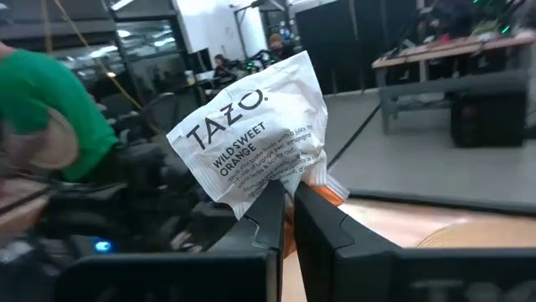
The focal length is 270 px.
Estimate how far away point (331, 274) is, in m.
0.063
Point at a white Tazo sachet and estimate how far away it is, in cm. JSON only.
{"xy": [246, 142], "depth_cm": 10.3}
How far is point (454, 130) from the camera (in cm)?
243.7
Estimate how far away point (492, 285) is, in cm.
3.5
